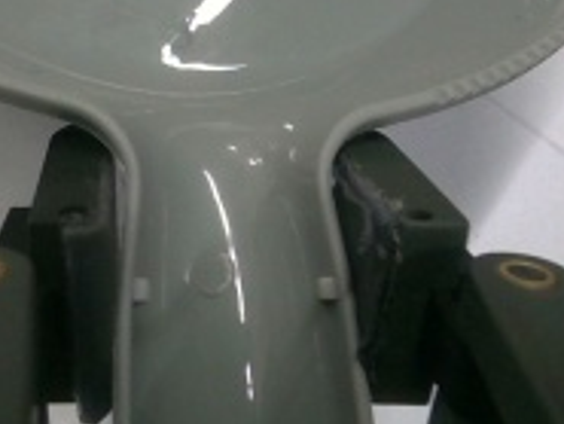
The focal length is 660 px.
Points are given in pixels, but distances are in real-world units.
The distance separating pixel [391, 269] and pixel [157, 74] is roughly 2.7 inches.
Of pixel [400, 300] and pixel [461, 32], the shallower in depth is pixel [400, 300].
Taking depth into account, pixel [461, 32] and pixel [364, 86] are 1.0 inches apart.
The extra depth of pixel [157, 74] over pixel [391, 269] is 1.7 inches.
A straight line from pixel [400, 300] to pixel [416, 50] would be 2.5 inches long.
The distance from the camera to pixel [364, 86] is 4.8 inches.
